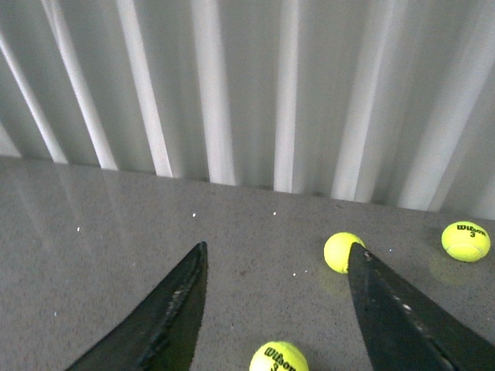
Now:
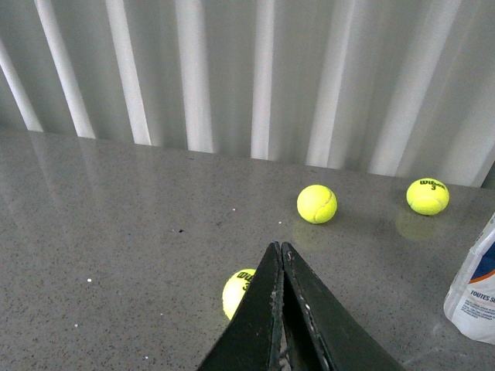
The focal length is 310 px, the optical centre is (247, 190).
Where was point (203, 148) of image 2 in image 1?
[225, 180]
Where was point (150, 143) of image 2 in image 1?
[171, 175]
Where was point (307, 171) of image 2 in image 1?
[333, 207]
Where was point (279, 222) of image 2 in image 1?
[305, 271]
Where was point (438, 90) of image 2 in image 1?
[477, 125]
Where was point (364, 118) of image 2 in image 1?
[394, 153]
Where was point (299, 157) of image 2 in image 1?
[324, 189]
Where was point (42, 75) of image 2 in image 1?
[67, 111]
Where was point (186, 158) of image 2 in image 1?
[208, 192]
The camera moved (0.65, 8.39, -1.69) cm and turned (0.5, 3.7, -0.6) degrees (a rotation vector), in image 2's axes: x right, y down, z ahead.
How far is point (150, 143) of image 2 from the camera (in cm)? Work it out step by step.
In image 1: (171, 175)
Lens distortion: small
Corrected for the turn = (171, 175) rotated by (-0.5, -3.7, 0.6) degrees = (150, 177)
Shift in y = 177 - 143 = 34 px
Pixels from centre = 177 - 190 = -13 px
Depth = (focal length · move down - pixels from centre · move ahead) / shift = (310 · 8.39 - (-13) · (-1.69)) / 34 = (2600.9 - 21.97) / 34 = 2578.93 / 34 = 75.9 cm
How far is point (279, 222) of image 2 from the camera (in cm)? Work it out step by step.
In image 1: (305, 271)
Lens distortion: small
Corrected for the turn = (305, 271) rotated by (-0.5, -3.7, 0.6) degrees = (284, 274)
Shift in y = 274 - 222 = 52 px
Pixels from centre = 274 - 190 = 84 px
Depth = (focal length · move down - pixels from centre · move ahead) / shift = (310 · 8.39 - 84 · (-1.69)) / 52 = (2600.9 - (-141.96)) / 52 = 2742.86 / 52 = 52.7 cm
